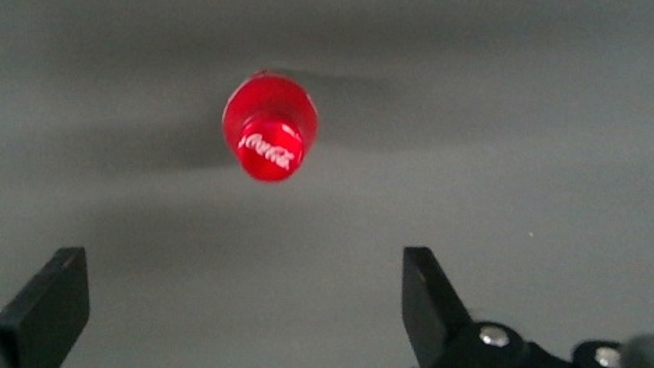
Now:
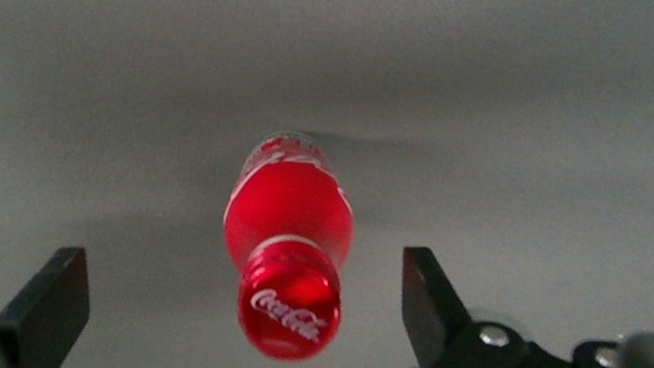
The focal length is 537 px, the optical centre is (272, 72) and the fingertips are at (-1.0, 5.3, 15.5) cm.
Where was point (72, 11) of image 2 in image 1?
out of view
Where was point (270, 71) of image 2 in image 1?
[258, 20]
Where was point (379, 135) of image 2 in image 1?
[350, 73]
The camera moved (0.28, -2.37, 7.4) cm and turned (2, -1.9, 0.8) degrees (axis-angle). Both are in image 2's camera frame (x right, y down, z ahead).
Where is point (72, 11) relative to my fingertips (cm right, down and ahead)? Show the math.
Match in image 1: out of view, so can't triangulate
Estimated depth ≈ 31.9 cm
Right of the camera = (x − centre x) × depth / focal length = (72 − 272) × 31.9 / 537 = -11.9 cm
Down from the camera = (y − centre y) × depth / focal length = (11 − 72) × 31.9 / 537 = -3.6 cm
From the fingertips = (right, down, depth) − fingertips = (-11.9, -3.6, 31.9) − (-1.0, 5.3, 15.5) = (-10.9, -8.9, 16.4) cm
Between the fingers? no
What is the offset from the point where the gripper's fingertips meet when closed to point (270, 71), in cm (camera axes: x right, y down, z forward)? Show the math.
Match in image 1: (258, 20)
Lens distortion: small
Corrected for the turn = (258, 20) rotated by (-2, 1.9, -0.8) degrees = (275, 39)
Parallax in y = 39 − 71 = -32 px
Pixels from centre = 39 − 72 = -33 px
Depth = (focal length × move down − pixels from centre × move ahead) / parallax = (537 × (-2.37) − (-33) × 7.4) / (-32) = (-1272.69 − (-244.2)) / (-32) = -1028.49 / (-32) = 32.1 cm
Right of the camera = (x − centre x) × depth / focal length = (270 − 272) × 32.1 / 537 = -0.1 cm
Down from the camera = (y − centre y) × depth / focal length = (71 − 72) × 32.1 / 537 = -0.1 cm
From the fingertips = (right, down, depth) − fingertips = (-0.1, -0.1, 32.1) − (-1.0, 5.3, 15.5) = (0.9, -5.4, 16.6) cm
Between the fingers? no
